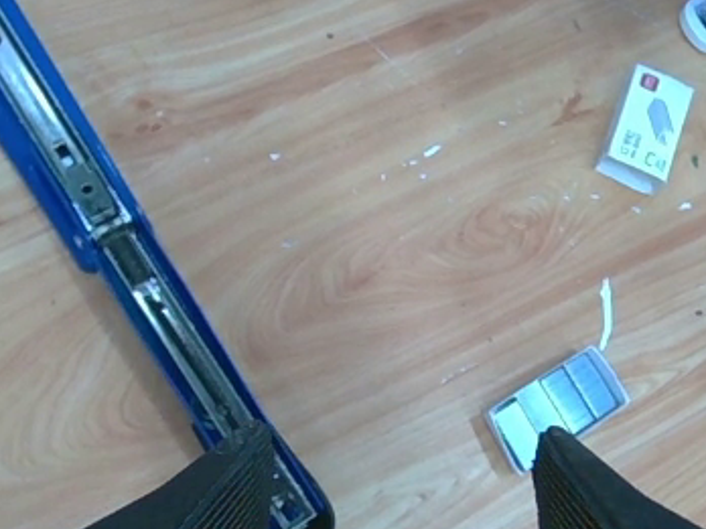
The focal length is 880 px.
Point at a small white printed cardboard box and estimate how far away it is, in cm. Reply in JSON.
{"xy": [638, 159], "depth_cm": 39.7}
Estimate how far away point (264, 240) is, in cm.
36.6
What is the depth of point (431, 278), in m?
0.379
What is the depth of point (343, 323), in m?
0.365
